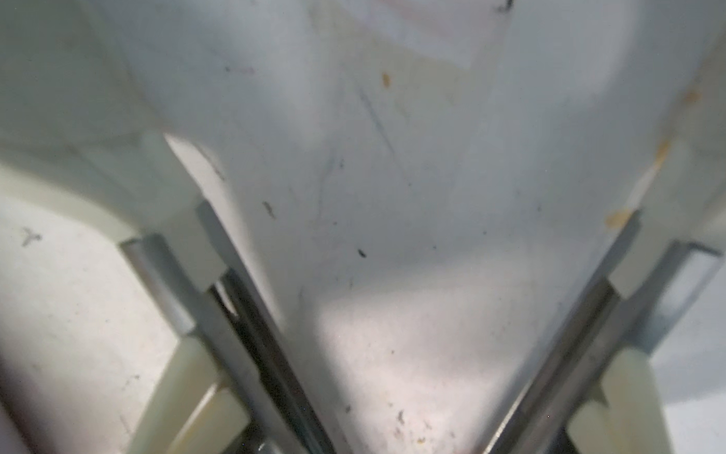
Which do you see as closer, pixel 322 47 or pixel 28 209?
pixel 322 47

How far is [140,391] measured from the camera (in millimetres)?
104

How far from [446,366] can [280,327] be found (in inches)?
1.70

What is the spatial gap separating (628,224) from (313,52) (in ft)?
0.24

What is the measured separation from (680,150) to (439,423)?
0.273ft

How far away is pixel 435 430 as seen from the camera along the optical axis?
0.10m

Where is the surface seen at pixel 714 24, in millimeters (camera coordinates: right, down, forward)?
(63, -34, 57)

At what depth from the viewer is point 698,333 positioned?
76 millimetres

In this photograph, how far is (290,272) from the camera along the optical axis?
8.5 centimetres

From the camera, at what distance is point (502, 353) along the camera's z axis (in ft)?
0.28

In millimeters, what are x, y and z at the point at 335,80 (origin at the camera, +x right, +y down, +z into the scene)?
(-5, -27, 70)

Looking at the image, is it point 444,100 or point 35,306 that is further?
point 35,306

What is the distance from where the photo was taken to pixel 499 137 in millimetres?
69

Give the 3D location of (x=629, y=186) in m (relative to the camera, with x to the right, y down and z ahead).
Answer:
(0.056, -0.008, 0.068)

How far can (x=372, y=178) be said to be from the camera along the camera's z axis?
75 mm

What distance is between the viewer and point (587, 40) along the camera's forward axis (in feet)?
0.20

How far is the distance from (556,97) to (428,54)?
0.085 feet

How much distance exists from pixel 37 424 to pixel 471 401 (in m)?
0.13

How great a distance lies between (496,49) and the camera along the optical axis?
0.209 ft

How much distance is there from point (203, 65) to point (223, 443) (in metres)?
0.07

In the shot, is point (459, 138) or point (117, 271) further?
point (117, 271)
